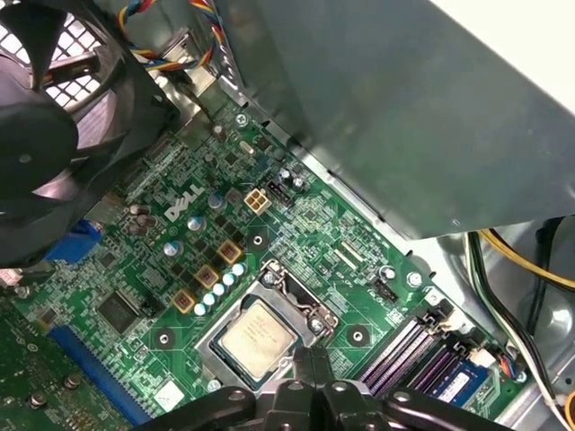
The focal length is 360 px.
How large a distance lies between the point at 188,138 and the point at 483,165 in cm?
15.0

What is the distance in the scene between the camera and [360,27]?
3.24 inches

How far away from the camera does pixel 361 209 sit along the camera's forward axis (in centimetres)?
20.4

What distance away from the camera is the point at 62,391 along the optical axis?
0.538ft

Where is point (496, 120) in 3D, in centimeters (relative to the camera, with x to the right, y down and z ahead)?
(4.3, -2.1, 7.3)

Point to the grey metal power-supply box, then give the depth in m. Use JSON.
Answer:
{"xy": [386, 118], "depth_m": 0.108}

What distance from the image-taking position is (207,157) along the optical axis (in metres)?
0.196

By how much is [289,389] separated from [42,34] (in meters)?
0.121

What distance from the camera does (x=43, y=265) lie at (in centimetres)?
19.6

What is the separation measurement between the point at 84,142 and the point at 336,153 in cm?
11.5

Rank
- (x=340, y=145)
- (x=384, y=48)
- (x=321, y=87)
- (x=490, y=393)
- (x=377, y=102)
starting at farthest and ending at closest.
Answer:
(x=490, y=393) > (x=340, y=145) > (x=321, y=87) > (x=377, y=102) > (x=384, y=48)

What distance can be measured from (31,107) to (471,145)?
12.0cm

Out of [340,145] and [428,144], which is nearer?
[428,144]

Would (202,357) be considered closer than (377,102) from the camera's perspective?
No

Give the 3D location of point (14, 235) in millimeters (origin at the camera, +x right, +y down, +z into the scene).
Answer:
(-107, 6, 137)

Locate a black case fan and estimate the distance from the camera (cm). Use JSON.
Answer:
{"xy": [53, 135], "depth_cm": 11.1}

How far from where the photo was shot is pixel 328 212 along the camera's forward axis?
20.1 cm

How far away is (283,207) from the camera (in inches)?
7.97

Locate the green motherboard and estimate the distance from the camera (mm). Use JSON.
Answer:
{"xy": [180, 260], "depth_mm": 201}

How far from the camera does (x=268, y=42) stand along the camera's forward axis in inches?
5.12
